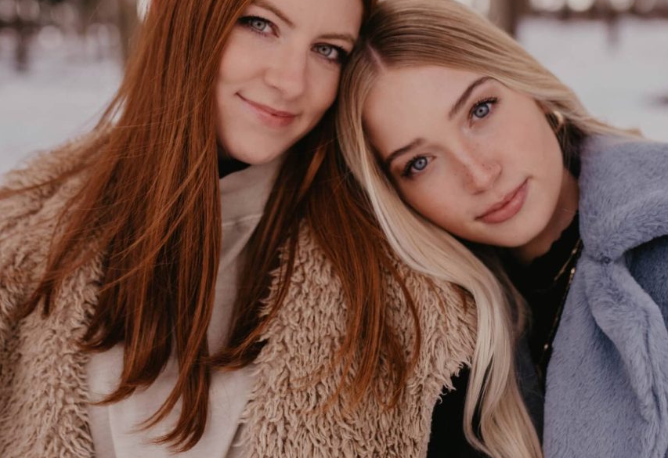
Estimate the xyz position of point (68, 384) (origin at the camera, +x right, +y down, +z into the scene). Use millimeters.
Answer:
(-687, 402, 1804)

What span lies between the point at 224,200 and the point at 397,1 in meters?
0.80

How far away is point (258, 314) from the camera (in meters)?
1.89

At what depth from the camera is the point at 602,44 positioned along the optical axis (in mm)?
15675

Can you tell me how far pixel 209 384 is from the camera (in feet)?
6.06

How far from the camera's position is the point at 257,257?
2.00m

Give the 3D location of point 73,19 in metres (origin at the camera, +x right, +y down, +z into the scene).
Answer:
(-8.39, -6.77, 21.95)

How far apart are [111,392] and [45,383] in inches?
6.5

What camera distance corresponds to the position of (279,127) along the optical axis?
6.06 ft

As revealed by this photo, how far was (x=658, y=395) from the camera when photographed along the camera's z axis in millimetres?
1469

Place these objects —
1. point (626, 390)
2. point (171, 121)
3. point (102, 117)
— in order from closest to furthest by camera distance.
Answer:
point (626, 390) < point (171, 121) < point (102, 117)

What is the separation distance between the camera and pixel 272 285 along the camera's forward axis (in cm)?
191

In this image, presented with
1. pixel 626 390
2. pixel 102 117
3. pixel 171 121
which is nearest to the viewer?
pixel 626 390

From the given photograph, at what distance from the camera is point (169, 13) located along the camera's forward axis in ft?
6.09

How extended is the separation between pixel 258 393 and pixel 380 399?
0.32 m

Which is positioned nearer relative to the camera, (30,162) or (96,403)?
(96,403)

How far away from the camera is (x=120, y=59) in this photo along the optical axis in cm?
732

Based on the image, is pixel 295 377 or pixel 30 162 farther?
pixel 30 162

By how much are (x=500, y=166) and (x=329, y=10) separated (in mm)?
632

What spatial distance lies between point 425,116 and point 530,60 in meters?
0.44

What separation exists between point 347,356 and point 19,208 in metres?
1.08

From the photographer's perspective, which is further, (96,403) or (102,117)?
(102,117)

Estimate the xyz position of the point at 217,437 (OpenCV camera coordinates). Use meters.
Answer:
(-0.31, 0.55, 1.81)
